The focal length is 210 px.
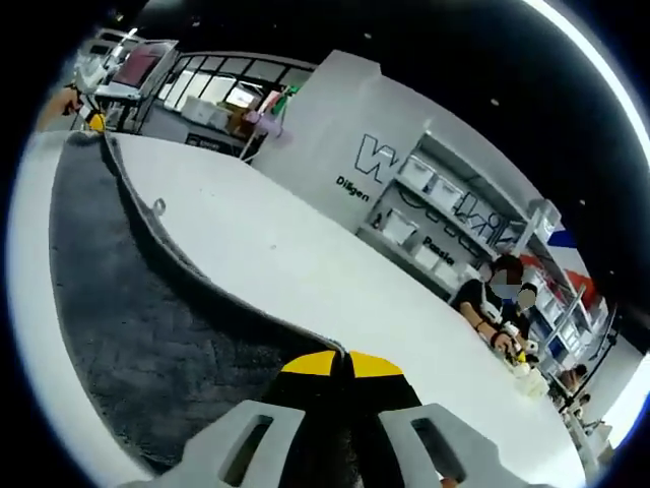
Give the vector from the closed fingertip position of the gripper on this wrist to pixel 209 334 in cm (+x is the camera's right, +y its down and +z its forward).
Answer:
(-11.5, 1.0, 1.6)

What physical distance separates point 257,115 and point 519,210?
2903 millimetres

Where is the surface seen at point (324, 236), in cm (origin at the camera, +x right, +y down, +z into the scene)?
(-3.7, -5.2, 63.9)

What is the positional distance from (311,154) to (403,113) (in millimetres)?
1312

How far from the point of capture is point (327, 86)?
2199mm

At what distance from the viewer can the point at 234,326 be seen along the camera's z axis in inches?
6.05

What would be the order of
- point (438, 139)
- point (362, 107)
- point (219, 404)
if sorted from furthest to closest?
point (362, 107)
point (438, 139)
point (219, 404)

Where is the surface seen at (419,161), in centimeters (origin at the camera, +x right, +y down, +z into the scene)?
(76.4, -85.6, 175.2)

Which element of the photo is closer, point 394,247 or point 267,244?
point 267,244

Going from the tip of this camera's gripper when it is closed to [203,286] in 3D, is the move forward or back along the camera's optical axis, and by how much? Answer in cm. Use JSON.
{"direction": "forward", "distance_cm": 2.9}

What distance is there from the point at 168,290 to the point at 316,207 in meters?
2.607

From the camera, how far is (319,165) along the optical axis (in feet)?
8.344

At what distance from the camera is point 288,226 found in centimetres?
52.4

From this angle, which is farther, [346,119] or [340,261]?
[346,119]

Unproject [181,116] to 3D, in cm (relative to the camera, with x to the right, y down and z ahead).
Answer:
(-173.0, -152.9, 154.0)

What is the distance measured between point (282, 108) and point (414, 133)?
64.01 inches

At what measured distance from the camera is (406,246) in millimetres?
2417

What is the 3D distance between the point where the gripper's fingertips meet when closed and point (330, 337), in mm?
137

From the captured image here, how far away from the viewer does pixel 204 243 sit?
0.840 feet

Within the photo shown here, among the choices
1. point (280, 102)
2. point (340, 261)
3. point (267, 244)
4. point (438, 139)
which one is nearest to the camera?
point (267, 244)

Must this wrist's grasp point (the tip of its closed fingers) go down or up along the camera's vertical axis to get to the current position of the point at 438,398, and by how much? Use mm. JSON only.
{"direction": "down", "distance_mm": 160}

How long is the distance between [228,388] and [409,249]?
7.846 feet

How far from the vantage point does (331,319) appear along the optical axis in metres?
0.291

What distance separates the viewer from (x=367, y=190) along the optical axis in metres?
2.510

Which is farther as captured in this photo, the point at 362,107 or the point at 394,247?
the point at 362,107

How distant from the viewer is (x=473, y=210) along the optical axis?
2.268m

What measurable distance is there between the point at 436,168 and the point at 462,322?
210.6 cm
